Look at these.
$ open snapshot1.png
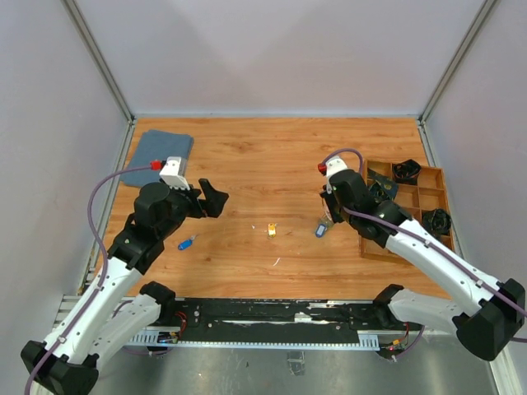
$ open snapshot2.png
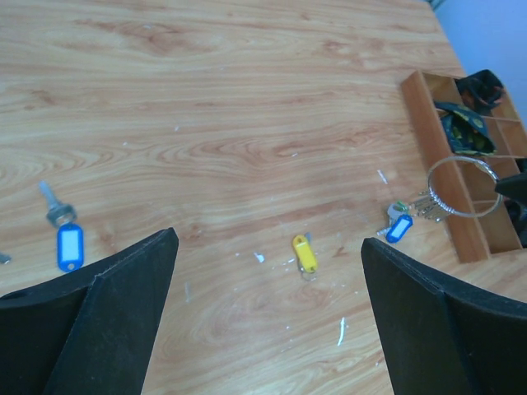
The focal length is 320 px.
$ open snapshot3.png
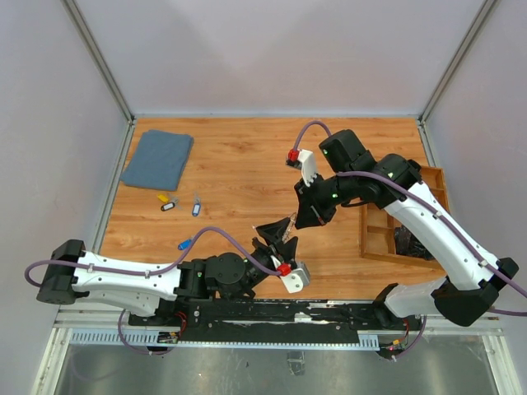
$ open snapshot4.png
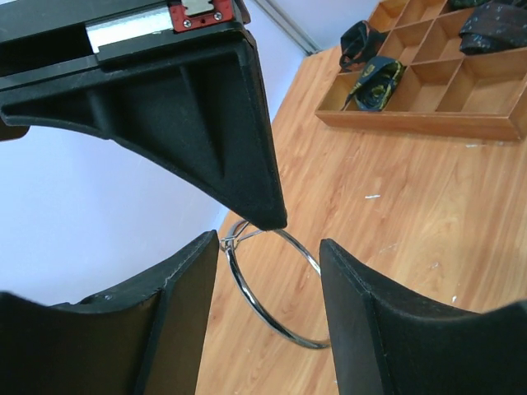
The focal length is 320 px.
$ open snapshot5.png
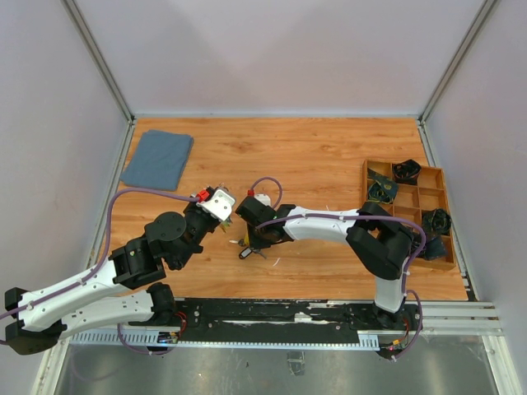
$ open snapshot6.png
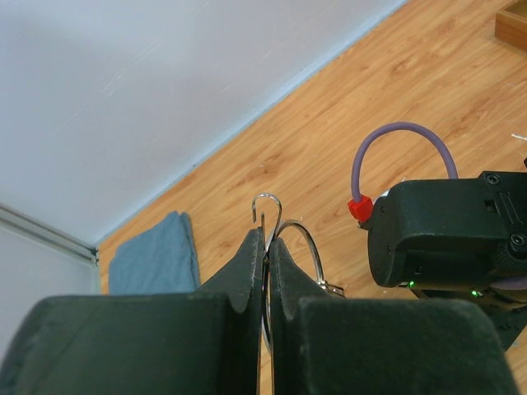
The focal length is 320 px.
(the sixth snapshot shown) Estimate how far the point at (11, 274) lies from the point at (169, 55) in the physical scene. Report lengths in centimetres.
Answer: 49.5 centimeters.
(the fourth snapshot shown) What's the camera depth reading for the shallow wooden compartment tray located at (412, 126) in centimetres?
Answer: 46.0 centimeters.
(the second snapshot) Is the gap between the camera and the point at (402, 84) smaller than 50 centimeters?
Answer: Nope.
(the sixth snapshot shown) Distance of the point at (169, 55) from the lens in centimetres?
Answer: 59.8 centimeters.
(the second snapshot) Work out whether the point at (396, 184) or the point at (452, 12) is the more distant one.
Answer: The point at (452, 12).
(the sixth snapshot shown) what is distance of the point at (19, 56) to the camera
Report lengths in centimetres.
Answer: 50.8 centimeters.
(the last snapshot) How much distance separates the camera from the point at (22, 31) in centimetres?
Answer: 49.1 centimeters.
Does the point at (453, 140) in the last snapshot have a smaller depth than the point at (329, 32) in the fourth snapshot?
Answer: Yep.
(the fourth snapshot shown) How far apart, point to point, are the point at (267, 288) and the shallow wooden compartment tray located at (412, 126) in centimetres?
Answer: 35.2 centimeters.
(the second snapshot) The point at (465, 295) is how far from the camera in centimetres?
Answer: 8.0 centimeters.
